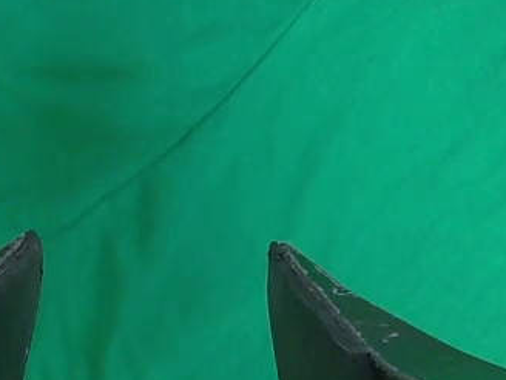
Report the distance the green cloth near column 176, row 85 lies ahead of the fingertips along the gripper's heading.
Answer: For the fingertips to be even with the green cloth near column 176, row 85, the arm must advance 4.5 inches.
